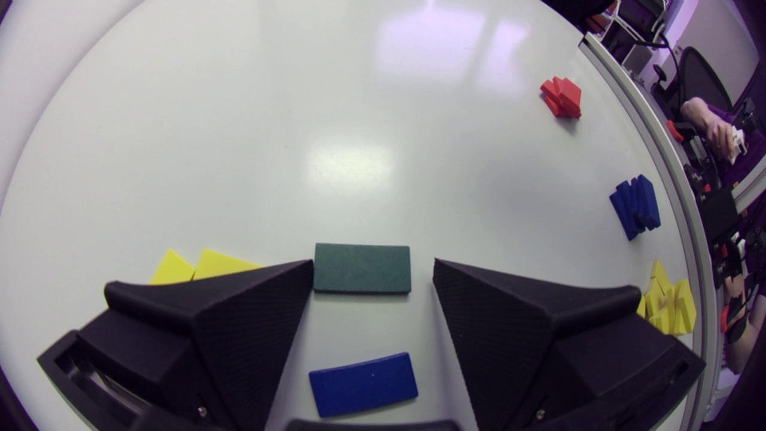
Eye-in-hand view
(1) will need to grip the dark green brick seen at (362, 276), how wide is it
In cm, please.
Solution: 2 cm
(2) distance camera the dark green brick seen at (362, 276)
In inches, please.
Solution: 4 in
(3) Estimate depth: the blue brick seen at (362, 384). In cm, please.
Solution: 9 cm
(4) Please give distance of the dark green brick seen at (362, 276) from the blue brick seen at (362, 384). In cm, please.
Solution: 5 cm
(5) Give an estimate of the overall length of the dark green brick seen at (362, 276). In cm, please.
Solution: 4 cm
